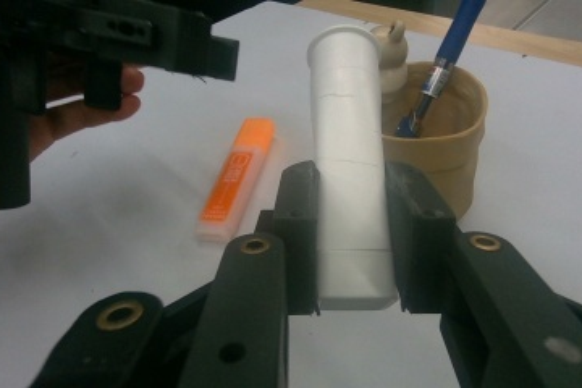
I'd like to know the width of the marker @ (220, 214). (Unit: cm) about 2.4 centimeters
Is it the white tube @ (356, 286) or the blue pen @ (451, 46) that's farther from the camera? the blue pen
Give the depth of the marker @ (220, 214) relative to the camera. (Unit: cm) about 22.5 centimeters
